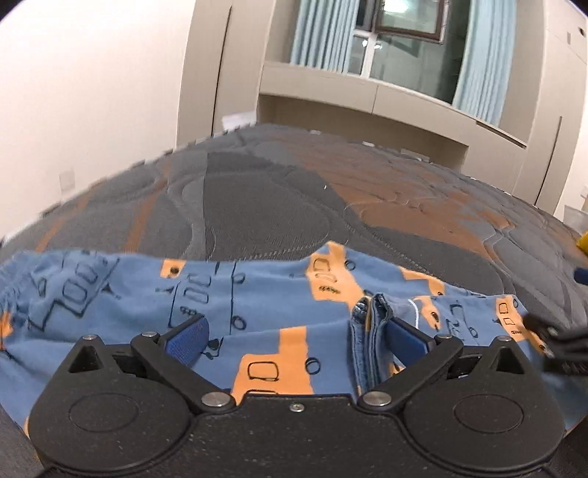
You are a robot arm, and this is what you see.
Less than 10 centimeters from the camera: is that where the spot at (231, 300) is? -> No
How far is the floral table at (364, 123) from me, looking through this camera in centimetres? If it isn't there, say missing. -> missing
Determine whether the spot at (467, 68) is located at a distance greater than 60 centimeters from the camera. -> Yes
